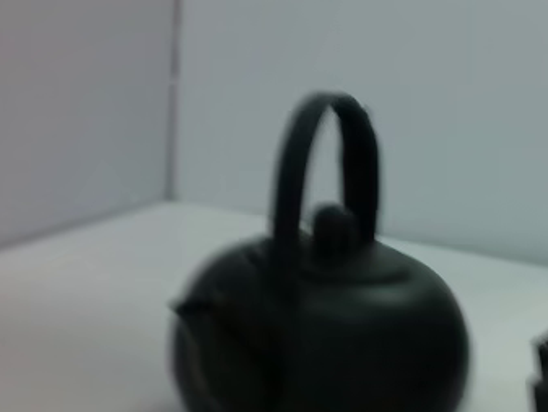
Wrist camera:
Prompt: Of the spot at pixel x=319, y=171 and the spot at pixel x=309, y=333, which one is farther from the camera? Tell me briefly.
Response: The spot at pixel x=319, y=171, I'd say.

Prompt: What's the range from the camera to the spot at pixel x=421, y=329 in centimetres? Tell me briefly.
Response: Estimated at 39.7 cm.

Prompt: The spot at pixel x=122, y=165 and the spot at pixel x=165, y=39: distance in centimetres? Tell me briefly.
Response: That's roughly 12.1 cm.

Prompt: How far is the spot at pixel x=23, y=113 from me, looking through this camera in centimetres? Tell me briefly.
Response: That's 73.2 cm.

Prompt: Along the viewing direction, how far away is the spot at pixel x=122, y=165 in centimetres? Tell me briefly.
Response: I'd say 86.4 cm.

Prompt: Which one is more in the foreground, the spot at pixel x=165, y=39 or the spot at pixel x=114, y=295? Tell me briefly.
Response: The spot at pixel x=114, y=295 is closer to the camera.

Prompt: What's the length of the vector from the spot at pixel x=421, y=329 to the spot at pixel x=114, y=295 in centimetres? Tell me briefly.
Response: About 29.6 cm, straight-line.

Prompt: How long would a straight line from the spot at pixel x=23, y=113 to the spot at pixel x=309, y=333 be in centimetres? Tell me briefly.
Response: It comes to 41.7 cm.

